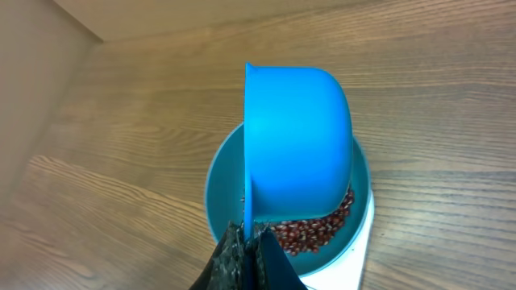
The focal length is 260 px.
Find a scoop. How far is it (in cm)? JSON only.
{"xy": [298, 134], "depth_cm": 10.5}
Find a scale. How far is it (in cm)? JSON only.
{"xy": [344, 270], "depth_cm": 26.7}
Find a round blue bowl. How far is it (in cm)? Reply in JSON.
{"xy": [224, 180], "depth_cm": 30.4}
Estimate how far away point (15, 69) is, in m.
0.676
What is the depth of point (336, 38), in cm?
41.4
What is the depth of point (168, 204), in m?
0.435
